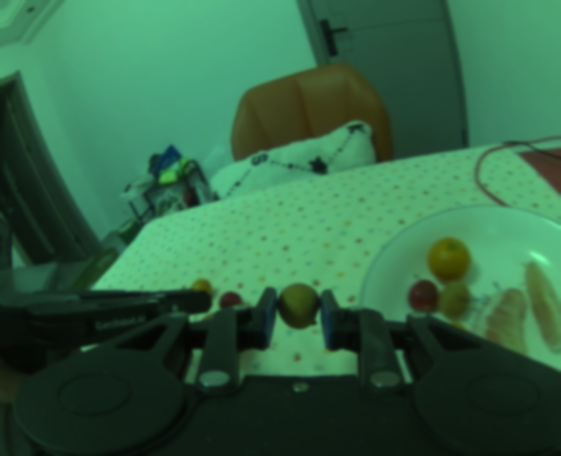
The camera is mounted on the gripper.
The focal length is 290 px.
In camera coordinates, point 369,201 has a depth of 37.4 cm.
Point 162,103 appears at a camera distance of 180.8 cm.
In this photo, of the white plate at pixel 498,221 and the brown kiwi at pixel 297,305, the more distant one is the white plate.
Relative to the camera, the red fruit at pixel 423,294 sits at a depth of 19.7 cm.
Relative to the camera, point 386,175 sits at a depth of 41.5 cm.
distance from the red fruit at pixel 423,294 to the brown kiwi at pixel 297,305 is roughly 12.5 cm
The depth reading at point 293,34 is 144.1 cm.
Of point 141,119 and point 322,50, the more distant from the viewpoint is point 141,119.
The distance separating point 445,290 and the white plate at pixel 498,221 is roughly 9.5 cm.
